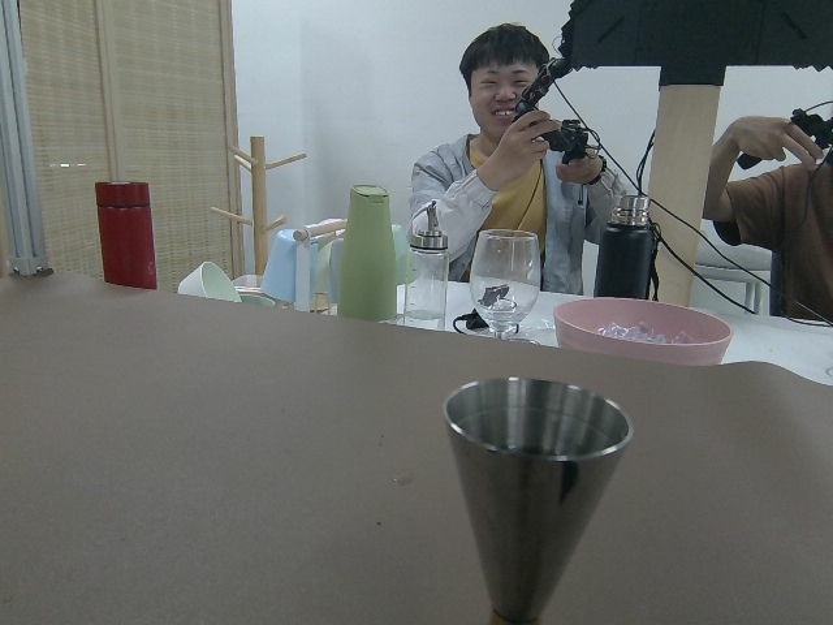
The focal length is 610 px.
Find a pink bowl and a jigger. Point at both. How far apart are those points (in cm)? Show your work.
Pink bowl: pixel (642, 327), depth ≈ 77.6 cm
Jigger: pixel (536, 490), depth ≈ 13.6 cm
Gap across the image ≈ 26.3 cm
Depth gap = 77.6 - 13.6 = 64.0 cm
Straight-line distance = √(gap across the image² + depth gap²) = √(26.3² + 64.0²) = 69.2 cm
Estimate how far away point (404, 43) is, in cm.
243.3
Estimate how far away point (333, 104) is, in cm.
257.9
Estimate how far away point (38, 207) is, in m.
0.762
